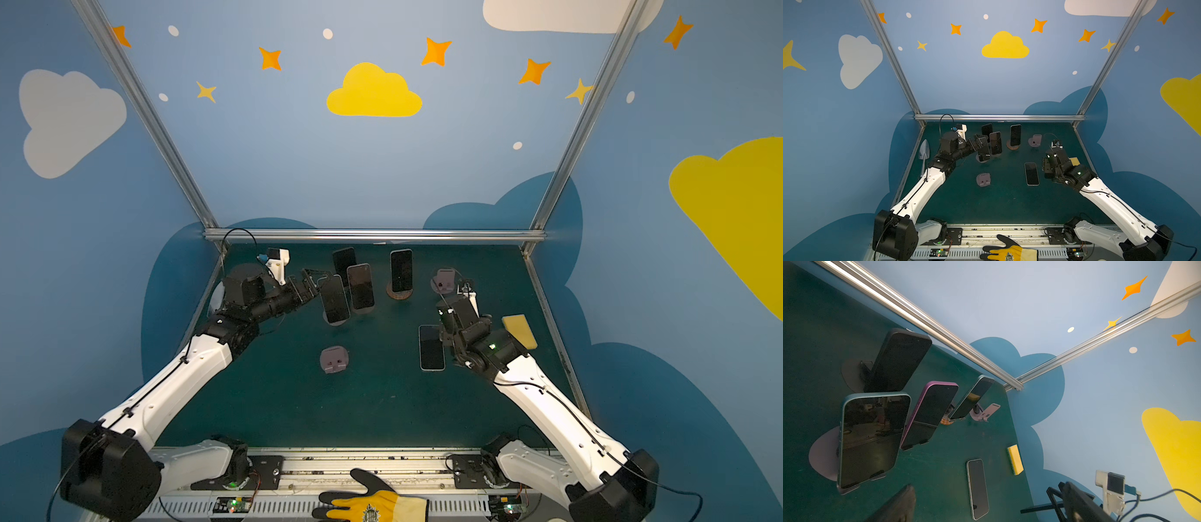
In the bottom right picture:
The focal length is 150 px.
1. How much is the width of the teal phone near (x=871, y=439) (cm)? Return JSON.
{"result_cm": 7.7}
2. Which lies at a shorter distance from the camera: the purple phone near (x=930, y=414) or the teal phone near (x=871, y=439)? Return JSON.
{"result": "teal phone"}
